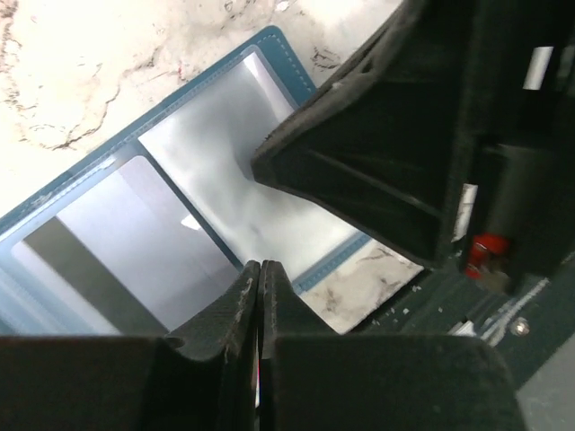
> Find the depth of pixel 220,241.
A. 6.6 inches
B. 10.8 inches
A. 6.6 inches
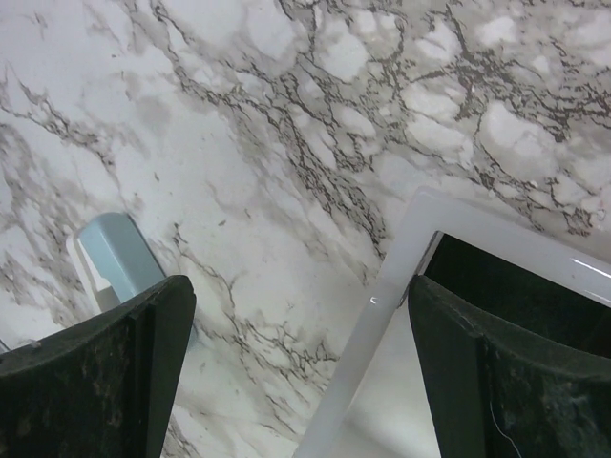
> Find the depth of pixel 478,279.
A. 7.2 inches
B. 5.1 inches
A. 7.2 inches
